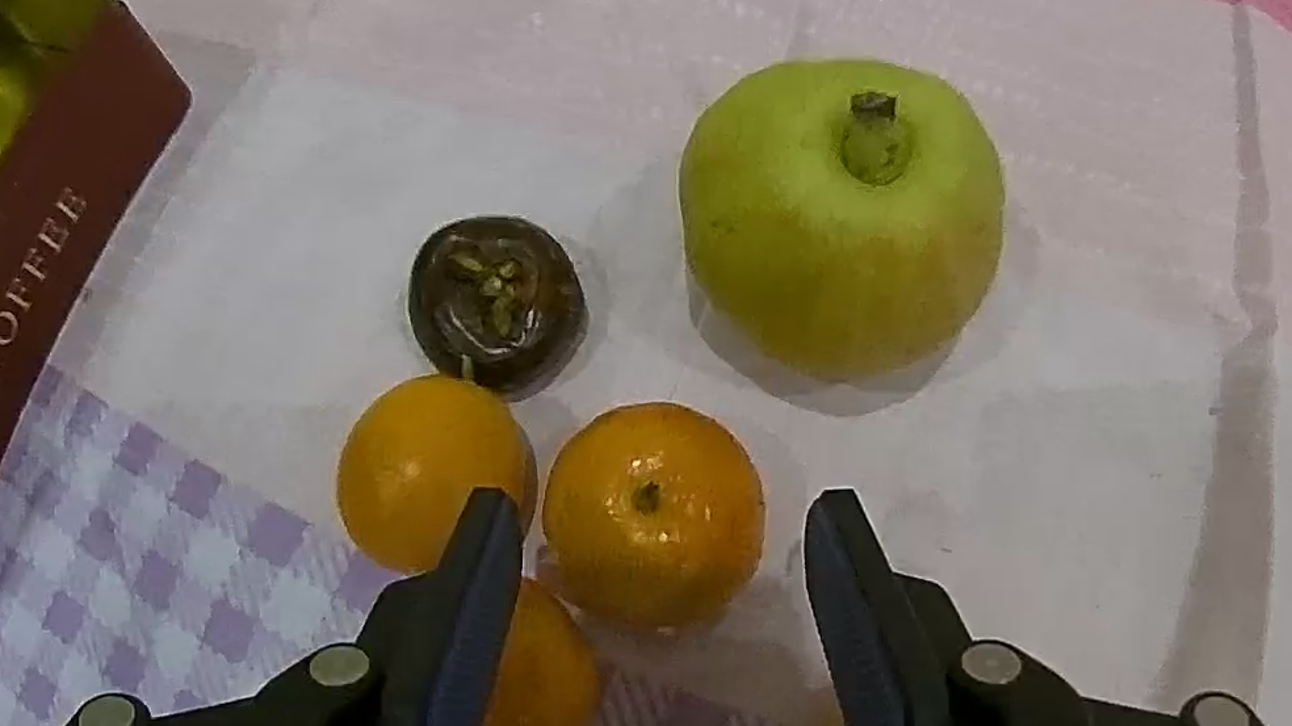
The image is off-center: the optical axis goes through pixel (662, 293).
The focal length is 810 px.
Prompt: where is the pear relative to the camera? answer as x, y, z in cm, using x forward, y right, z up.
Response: (12.6, 2.8, 1.4)

